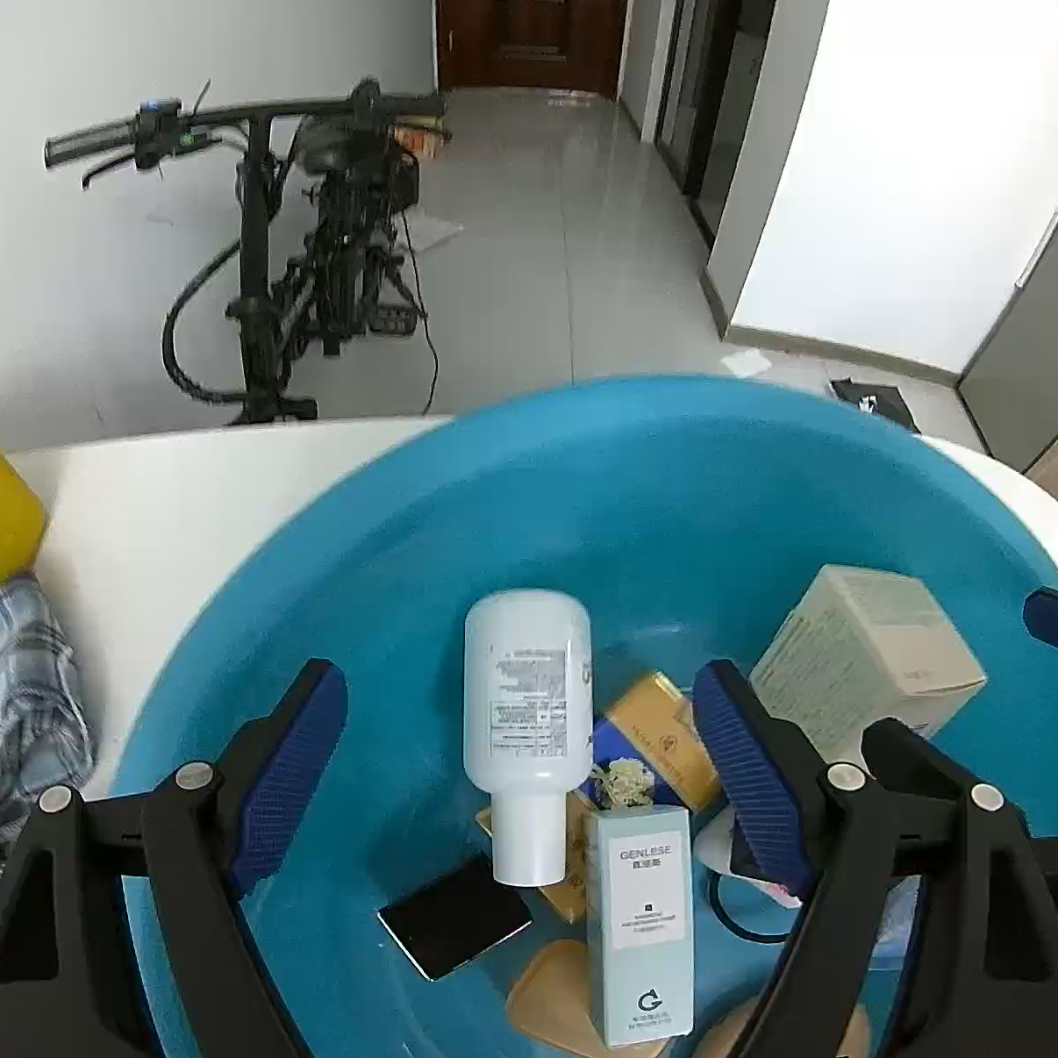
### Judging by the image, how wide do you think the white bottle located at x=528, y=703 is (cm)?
3.7

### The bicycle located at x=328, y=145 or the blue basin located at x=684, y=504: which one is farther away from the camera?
bicycle

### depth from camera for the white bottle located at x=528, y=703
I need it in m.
0.144

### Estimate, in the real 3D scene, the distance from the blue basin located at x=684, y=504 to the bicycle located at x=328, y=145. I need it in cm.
93.5

